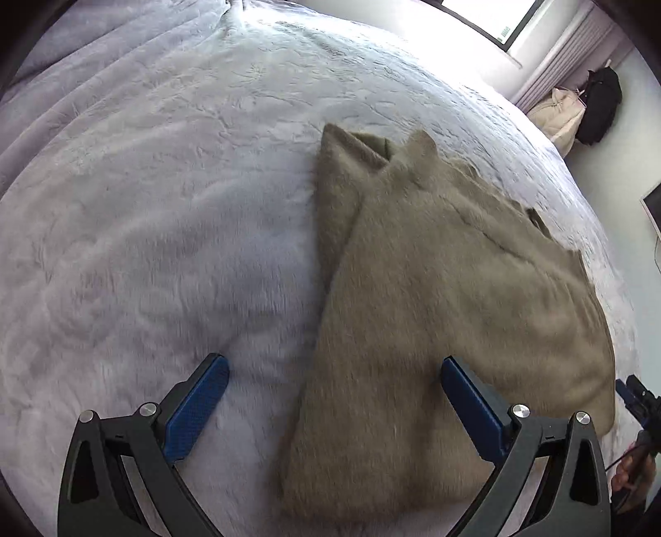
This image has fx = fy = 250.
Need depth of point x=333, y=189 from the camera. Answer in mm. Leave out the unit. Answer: 148
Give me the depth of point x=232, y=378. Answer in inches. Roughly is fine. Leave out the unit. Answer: 4
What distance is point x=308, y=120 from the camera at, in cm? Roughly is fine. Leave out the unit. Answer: 20
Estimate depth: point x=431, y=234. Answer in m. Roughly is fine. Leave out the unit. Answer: 0.16
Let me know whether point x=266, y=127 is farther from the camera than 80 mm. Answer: Yes
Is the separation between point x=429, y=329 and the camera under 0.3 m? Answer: Yes
